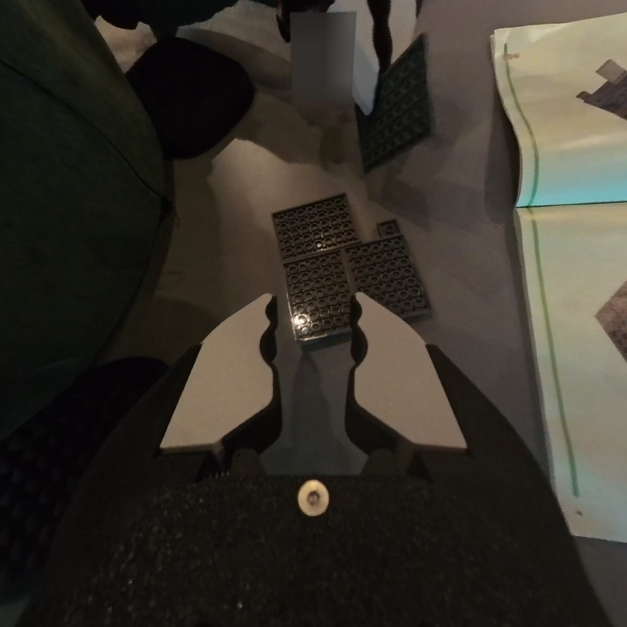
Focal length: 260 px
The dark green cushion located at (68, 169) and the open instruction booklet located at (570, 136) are 35 cm apart.
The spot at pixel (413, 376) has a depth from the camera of 8 cm.
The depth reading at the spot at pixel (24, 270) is 17 cm.
